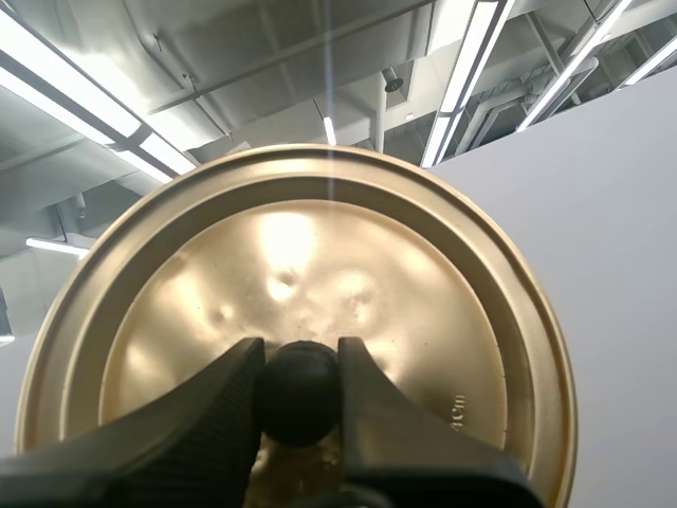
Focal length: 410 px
[request] Would you say the gold lid at column 423, row 319 lies more than 200 mm from where the camera is? Yes or no?
[reply] No.
[request] So how far away from us is the spot at pixel column 518, row 91 in this picture in mm? Digits only.
[reply] 3526
[request] Which one is closer up, the spot at pixel column 640, row 218 or the spot at pixel column 3, row 231?
[reply] spot at pixel column 640, row 218
